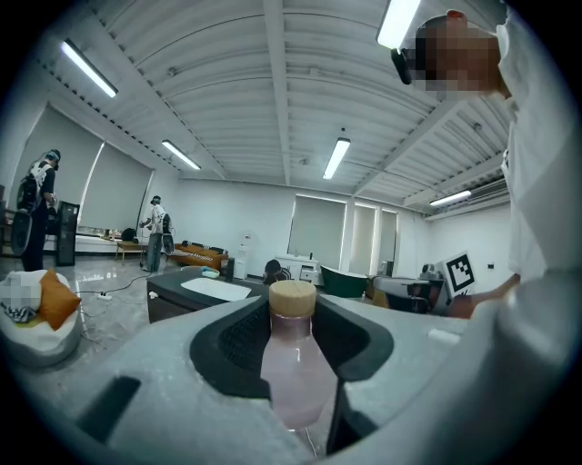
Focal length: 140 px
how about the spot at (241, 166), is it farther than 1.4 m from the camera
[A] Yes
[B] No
A
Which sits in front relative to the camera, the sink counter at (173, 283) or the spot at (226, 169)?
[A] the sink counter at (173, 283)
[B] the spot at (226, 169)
A
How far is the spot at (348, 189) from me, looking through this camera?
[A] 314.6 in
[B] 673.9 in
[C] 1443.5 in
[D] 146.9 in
D
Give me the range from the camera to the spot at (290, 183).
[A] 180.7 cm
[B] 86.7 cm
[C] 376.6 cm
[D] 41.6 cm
C
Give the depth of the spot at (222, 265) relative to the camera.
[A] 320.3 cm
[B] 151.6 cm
A
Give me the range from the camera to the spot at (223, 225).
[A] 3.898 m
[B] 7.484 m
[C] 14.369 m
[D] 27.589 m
A
